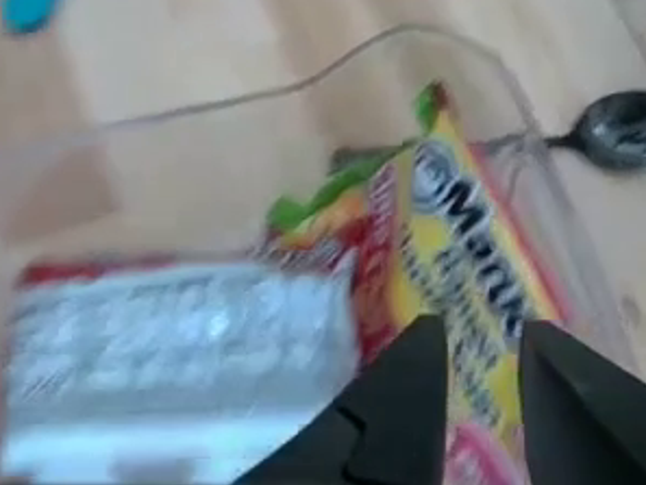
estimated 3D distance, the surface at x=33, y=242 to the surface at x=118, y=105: 6.6 cm.
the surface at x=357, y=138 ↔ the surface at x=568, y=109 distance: 10.7 cm.
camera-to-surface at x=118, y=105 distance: 31.0 cm.
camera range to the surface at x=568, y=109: 33.3 cm.
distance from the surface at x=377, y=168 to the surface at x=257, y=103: 9.6 cm.
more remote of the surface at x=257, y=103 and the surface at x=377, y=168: The surface at x=257, y=103.
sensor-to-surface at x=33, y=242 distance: 29.0 cm.
